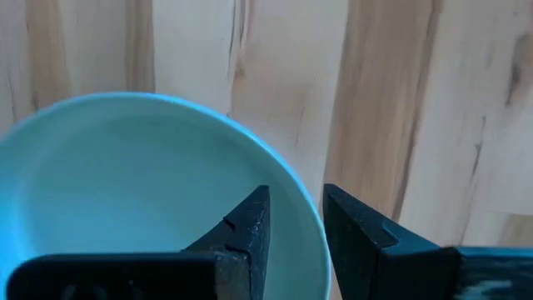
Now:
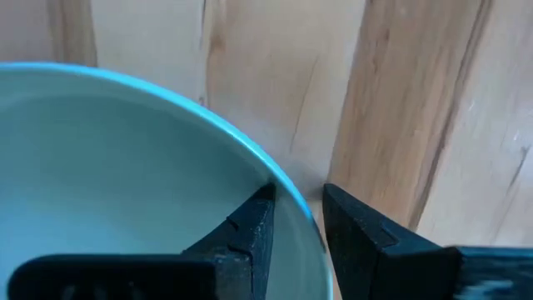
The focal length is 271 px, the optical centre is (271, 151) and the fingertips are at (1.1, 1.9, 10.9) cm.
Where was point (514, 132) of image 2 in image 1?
[467, 134]
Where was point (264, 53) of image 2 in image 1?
[273, 80]
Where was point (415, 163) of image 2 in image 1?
[392, 158]
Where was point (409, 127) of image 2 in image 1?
[384, 130]
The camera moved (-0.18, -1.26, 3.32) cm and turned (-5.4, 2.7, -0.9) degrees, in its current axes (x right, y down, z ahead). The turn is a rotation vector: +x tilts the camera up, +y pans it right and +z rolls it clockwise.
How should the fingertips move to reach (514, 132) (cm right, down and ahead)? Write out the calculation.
Same point in image 1: (467, 134)
Lens distortion: small
With the camera's turn undone = (467, 134) rotated by (5.4, -2.7, 0.9) degrees = (450, 112)
Shift in x = 450 - 514 = -64 px
Pixels from centre = 450 - 271 = 179 px
Depth = (focal length * move right - pixels from centre * move ahead) / shift = (271 * (-0.18) - 179 * 3.32) / (-64) = (-48.78 - 594.28) / (-64) = -643.06 / (-64) = 10.0 cm
Right of the camera = (x - centre x) * depth / focal length = (514 - 271) * 10.0 / 271 = 9.0 cm
Down from the camera = (y - centre y) * depth / focal length = (132 - 151) * 10.0 / 271 = -0.7 cm
Offset = (right, down, depth) - fingertips = (9.0, -0.7, 10.0) - (1.1, 1.9, 10.9) = (7.9, -2.6, -0.9) cm
Between the fingers? no
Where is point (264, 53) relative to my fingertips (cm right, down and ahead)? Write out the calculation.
Same point in image 1: (273, 80)
Lens distortion: small
With the camera's turn undone = (273, 80) rotated by (5.4, -2.7, 0.9) degrees = (261, 52)
Shift in x = 261 - 264 = -3 px, too small to triangulate
Depth: about 9.3 cm
Right of the camera = (x - centre x) * depth / focal length = (264 - 271) * 9.3 / 271 = -0.2 cm
Down from the camera = (y - centre y) * depth / focal length = (53 - 151) * 9.3 / 271 = -3.4 cm
Offset = (right, down, depth) - fingertips = (-0.2, -3.4, 9.3) - (1.1, 1.9, 10.9) = (-1.3, -5.3, -1.6) cm
Between the fingers? no
